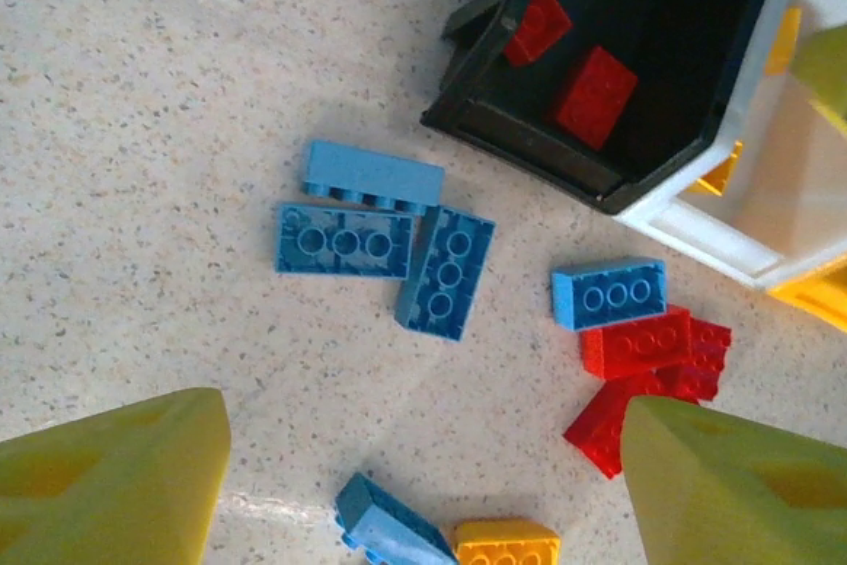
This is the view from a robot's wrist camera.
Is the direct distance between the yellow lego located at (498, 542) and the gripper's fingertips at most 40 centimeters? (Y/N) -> Y
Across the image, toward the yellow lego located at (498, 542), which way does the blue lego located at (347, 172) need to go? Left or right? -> right
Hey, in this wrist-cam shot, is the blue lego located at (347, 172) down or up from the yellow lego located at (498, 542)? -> up
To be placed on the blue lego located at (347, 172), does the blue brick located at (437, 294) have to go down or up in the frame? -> up
